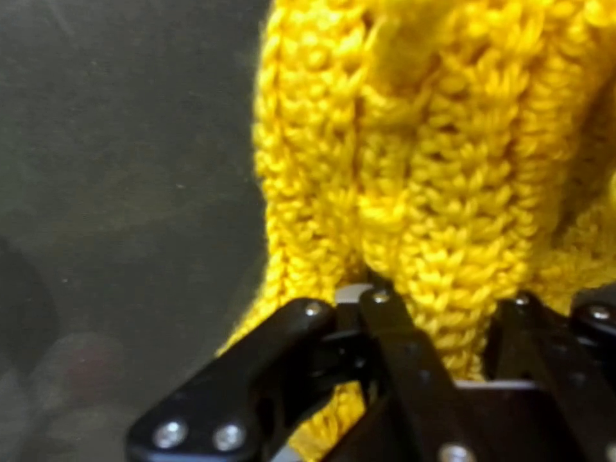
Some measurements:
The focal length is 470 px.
Q: Check which of the spot at pixel x=278, y=344 and the spot at pixel x=157, y=198 is farther from the camera.
A: The spot at pixel x=157, y=198, I'd say.
Q: Let me know the depth of the spot at pixel x=479, y=256.
A: Depth: 11.9 cm.
Q: In three-dimensional space, how far apart are the spot at pixel x=382, y=306 and the spot at pixel x=152, y=368?
A: Around 11.9 cm, point to point.
Q: Quick one: how much further out is the spot at pixel x=152, y=368 than the spot at pixel x=376, y=296?
A: Depth difference is 7.2 cm.
Q: What is the true 3D distance from the spot at pixel x=376, y=296 to the spot at pixel x=157, y=198?
A: I'd say 8.7 cm.
Q: Does the spot at pixel x=225, y=410 lie beyond 6 cm of the camera? Return a boolean.
A: True
